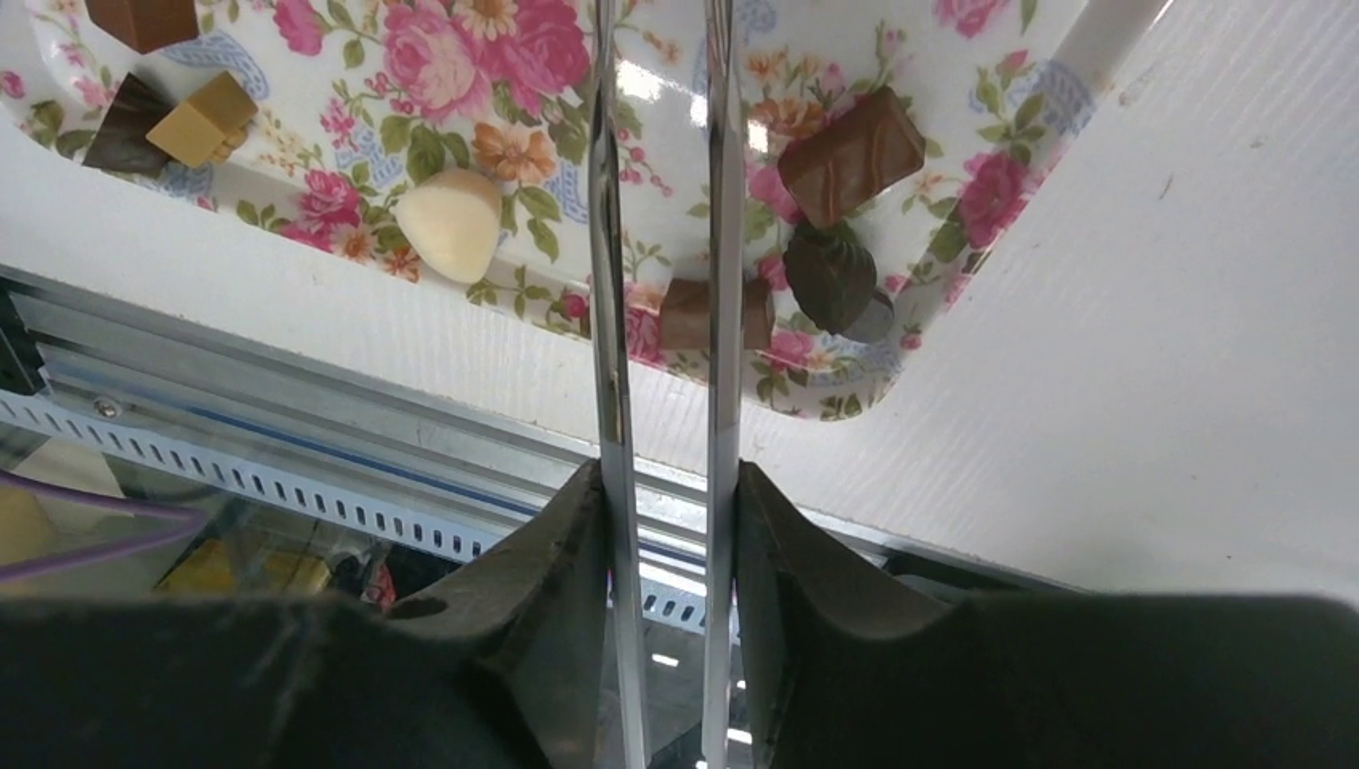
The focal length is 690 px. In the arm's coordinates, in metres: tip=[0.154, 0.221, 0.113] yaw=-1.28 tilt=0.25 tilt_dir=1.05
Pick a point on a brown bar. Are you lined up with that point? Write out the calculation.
Brown bar: at (851, 154)
Going straight down, the gripper lands at: (728, 255)
Error right in the picture ~ 0.033 m
Error up in the picture ~ 0.042 m
Picture right, in the arm's axes = (cos(yaw), sin(yaw)) = (cos(-1.28), sin(-1.28)) = (0.287, -0.958)
Picture up, in the arm's axes = (-sin(yaw), cos(yaw)) = (0.958, 0.287)
Move = error right * picture right + error up * picture up = 0.033 * (0.287, -0.958) + 0.042 * (0.958, 0.287) = (0.050, -0.020) m
Goal = tip + move = (0.154, 0.221) + (0.050, -0.020) = (0.204, 0.201) m
Distance to move = sqrt(0.050**2 + (-0.020)**2) = 0.054 m
Lined up (within 0.02 m)? 0.054 >= 0.02, so no
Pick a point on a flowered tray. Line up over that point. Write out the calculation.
Flowered tray: at (481, 161)
Going straight down, the gripper lands at: (728, 255)
Error right in the picture ~ -0.077 m
Error up in the picture ~ 0.028 m
Picture right, in the arm's axes = (cos(yaw), sin(yaw)) = (cos(-1.28), sin(-1.28)) = (0.287, -0.958)
Picture up, in the arm's axes = (-sin(yaw), cos(yaw)) = (0.958, 0.287)
Move = error right * picture right + error up * picture up = -0.077 * (0.287, -0.958) + 0.028 * (0.958, 0.287) = (0.005, 0.082) m
Goal = tip + move = (0.154, 0.221) + (0.005, 0.082) = (0.159, 0.303) m
Distance to move = sqrt(0.005**2 + 0.082**2) = 0.082 m
Already lined up (within 0.02 m)? 0.082 >= 0.02, so no
